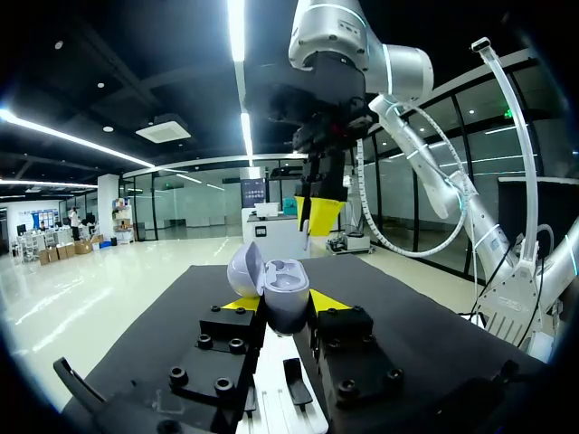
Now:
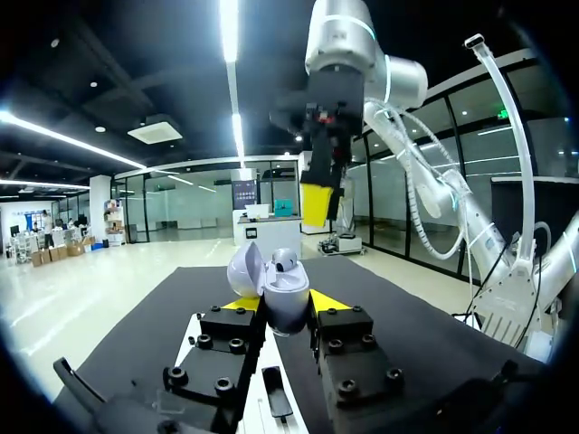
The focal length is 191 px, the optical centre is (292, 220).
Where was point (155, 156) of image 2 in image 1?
[163, 155]
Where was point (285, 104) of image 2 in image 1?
moved
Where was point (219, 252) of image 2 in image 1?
[227, 250]
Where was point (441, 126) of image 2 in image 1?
[449, 124]
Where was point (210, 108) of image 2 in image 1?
[218, 108]
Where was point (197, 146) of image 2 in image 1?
[206, 144]
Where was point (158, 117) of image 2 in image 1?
[167, 116]
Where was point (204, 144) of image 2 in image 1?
[213, 143]
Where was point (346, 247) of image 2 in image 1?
[355, 245]
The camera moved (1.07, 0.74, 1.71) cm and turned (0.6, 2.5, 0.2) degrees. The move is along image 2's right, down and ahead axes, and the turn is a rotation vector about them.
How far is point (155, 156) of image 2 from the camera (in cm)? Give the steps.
Same point in image 1: (163, 155)
Lens distortion: too large to triangulate
Depth by eye ≈ 376.7 cm
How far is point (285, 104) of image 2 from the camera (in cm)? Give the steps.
Same point in image 1: it moved, so can't triangulate
Depth by eye ≈ 19.2 cm
